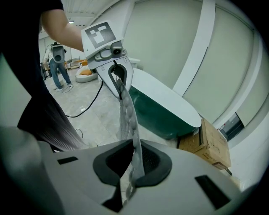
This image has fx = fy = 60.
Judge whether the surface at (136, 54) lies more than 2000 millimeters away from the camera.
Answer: Nope
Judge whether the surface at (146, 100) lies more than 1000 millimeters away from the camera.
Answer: Nope
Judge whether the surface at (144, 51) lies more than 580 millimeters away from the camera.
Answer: Yep
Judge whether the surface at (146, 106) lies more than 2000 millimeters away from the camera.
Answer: Nope
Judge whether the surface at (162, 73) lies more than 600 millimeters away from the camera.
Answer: Yep
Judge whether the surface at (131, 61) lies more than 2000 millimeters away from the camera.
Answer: Nope
